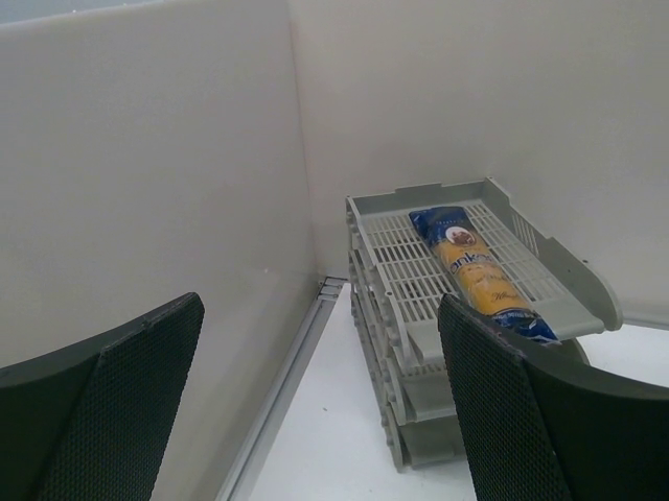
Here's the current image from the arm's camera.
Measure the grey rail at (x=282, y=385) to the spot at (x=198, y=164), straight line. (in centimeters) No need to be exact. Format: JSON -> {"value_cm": 42}
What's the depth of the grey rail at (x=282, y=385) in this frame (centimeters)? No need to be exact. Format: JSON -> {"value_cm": 70}
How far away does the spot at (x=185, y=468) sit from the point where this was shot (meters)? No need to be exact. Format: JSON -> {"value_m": 0.49}
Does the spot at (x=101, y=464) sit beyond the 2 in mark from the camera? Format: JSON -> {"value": true}
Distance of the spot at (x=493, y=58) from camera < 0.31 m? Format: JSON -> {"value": false}
